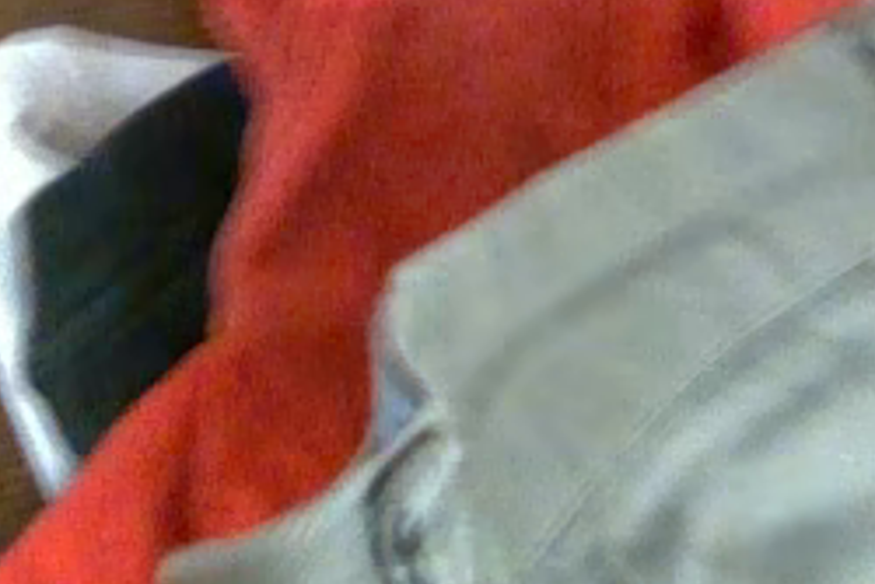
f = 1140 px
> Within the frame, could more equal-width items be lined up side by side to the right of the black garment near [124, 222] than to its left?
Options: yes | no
yes
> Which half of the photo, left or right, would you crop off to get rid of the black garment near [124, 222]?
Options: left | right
left
